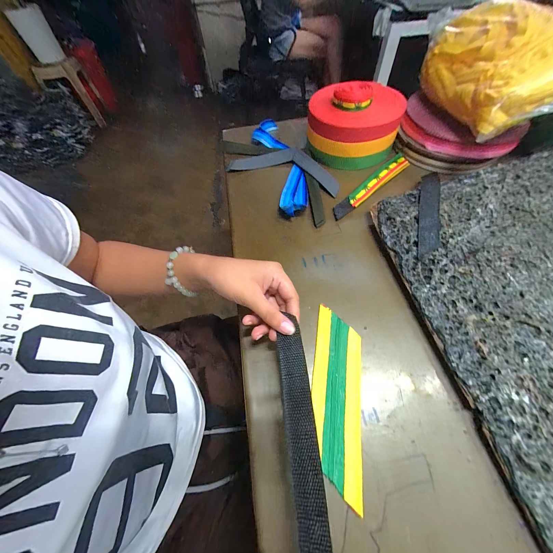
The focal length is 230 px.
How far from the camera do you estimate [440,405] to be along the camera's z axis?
0.808 feet

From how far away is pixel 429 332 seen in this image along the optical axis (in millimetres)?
275

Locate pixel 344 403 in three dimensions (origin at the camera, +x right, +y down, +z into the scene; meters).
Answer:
(0.074, 0.138, 0.253)

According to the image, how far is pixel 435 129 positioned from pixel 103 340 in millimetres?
567

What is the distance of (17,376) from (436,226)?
0.451m

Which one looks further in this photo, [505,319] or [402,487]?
[505,319]

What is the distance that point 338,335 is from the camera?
0.953 feet

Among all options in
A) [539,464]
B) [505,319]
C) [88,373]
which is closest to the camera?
[88,373]

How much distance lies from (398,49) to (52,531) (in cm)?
162.1

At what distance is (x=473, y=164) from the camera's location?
0.405 metres

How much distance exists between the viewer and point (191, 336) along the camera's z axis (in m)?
0.434

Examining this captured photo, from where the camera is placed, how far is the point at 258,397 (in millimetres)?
265

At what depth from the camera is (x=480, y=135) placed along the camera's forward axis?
0.335 metres

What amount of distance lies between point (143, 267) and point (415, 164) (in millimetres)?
507

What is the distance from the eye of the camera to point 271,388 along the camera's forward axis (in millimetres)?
266

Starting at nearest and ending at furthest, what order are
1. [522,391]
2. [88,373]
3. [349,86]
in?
[88,373], [522,391], [349,86]

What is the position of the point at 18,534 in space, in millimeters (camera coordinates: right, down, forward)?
(-154, 154, 139)

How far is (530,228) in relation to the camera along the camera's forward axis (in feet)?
0.996

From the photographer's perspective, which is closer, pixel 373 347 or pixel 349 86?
pixel 373 347

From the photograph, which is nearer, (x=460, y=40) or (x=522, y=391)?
(x=522, y=391)

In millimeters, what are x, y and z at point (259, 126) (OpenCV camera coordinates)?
(-40, -344, 535)

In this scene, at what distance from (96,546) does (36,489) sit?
75 millimetres

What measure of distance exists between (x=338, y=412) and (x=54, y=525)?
23.2 cm
